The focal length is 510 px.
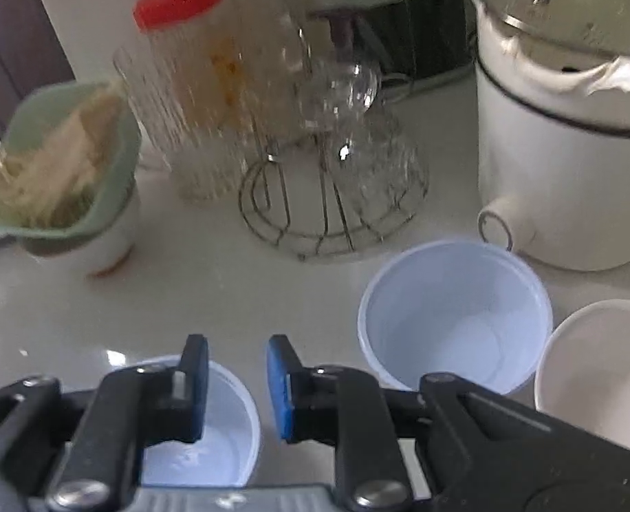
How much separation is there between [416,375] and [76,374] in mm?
262

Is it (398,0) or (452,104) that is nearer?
(398,0)

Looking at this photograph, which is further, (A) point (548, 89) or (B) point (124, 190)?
(B) point (124, 190)

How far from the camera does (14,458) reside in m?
0.059

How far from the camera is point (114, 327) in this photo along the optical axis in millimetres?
396

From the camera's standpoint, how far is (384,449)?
0.070 m

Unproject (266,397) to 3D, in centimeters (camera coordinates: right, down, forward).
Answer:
(-3.1, 9.7, 33.7)

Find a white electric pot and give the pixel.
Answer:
[589,109]

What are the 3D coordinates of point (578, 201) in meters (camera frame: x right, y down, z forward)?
(0.175, -0.032, 0.301)

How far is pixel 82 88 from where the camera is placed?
378 mm

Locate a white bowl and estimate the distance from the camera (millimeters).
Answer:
(626, 385), 290 millimeters

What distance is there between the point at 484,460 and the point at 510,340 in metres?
0.281

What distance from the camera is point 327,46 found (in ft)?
1.389

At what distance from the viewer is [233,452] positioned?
0.312 meters

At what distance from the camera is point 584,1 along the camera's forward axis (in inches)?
9.55

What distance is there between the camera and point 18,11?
412mm

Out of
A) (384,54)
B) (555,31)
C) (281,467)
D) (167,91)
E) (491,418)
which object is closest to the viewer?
(491,418)

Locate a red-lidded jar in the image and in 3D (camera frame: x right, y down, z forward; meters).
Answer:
[183, 81], at (-0.115, -0.156, 0.426)

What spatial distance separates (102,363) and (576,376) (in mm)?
346

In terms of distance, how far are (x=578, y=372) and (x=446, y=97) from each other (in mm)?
339
